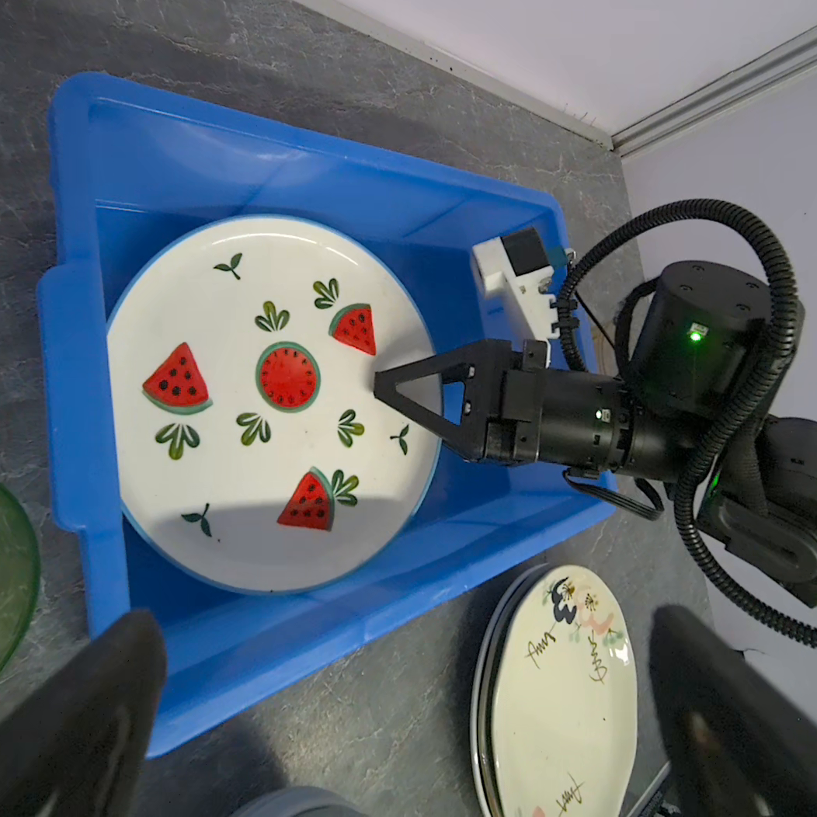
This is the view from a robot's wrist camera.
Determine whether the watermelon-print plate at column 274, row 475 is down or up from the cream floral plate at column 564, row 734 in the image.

up

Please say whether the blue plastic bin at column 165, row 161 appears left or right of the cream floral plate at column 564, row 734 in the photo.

left

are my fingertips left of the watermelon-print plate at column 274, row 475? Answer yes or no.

no

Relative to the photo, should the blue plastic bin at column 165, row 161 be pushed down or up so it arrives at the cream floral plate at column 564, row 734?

down

